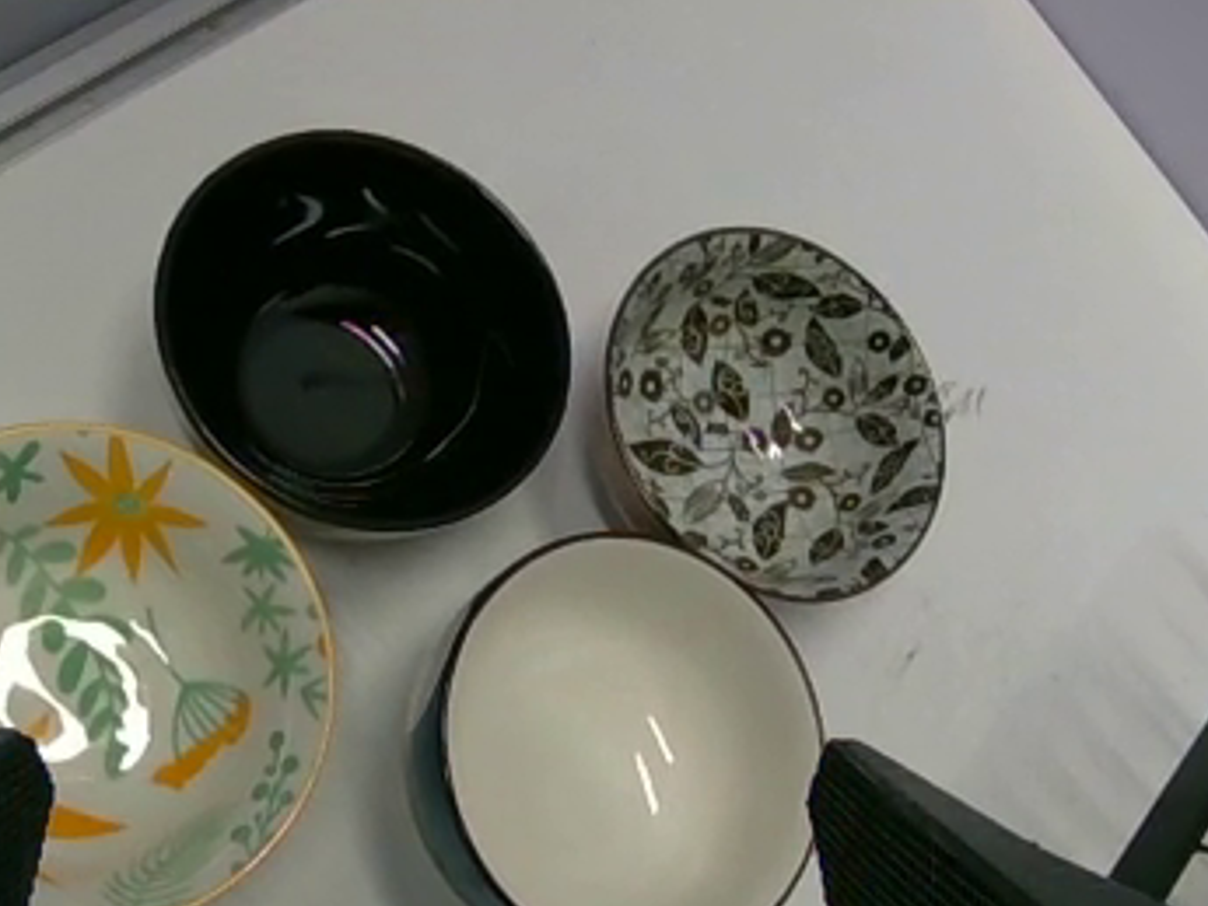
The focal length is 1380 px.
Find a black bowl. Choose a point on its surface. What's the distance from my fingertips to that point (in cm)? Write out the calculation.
Where the fingertips would meet: at (424, 763), depth: about 14.9 cm
Black bowl: at (362, 327), depth: about 40.4 cm
Forward = object depth - fingertip depth = 40.4 - 14.9 = 25.5 cm
Right of the fingertips: about -2.8 cm
Down from the fingertips: about -9.8 cm
Distance = sqrt(forward^2 + right^2 + down^2) = sqrt(25.5^2 + (-2.8)^2 + (-9.8)^2) = 27.5 cm
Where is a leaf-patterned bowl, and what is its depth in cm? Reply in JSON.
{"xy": [68, 582], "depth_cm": 35.6}
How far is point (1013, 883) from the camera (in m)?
0.10
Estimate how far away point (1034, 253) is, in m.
0.53
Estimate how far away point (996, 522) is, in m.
0.49
